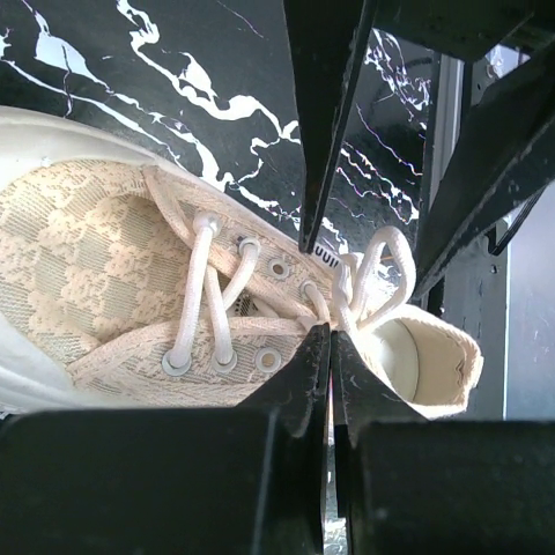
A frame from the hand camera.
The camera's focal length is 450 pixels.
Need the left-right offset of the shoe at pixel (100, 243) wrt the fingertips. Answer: left by 77 mm
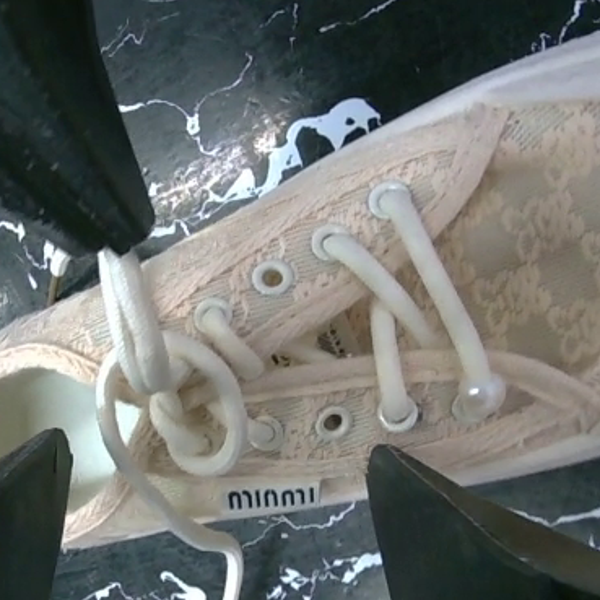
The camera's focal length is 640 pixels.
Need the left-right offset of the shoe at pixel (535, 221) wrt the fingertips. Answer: right by 74 mm
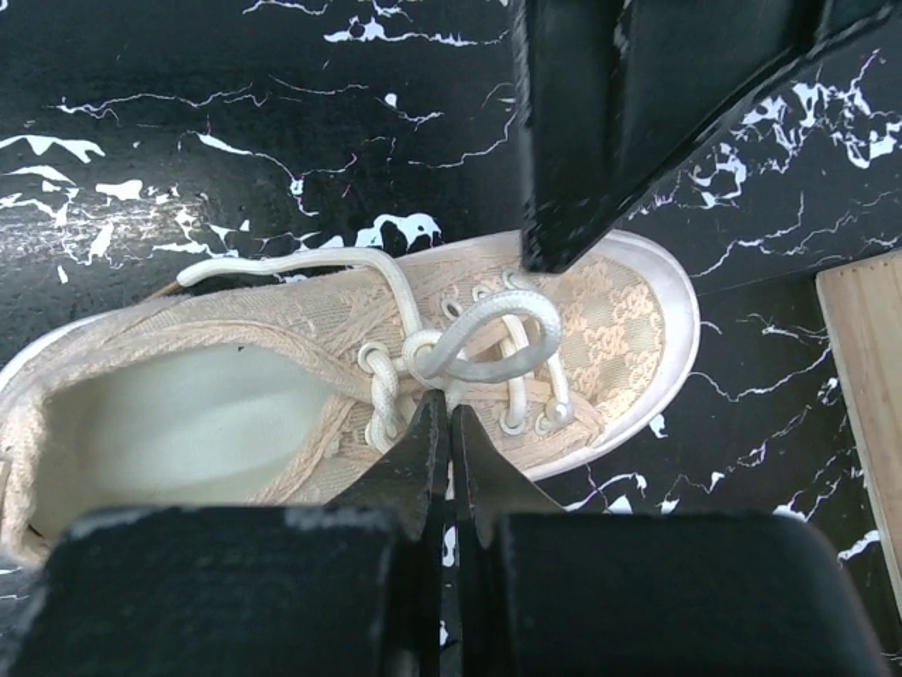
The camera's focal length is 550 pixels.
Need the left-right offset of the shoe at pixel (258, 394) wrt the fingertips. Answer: left by 56 mm
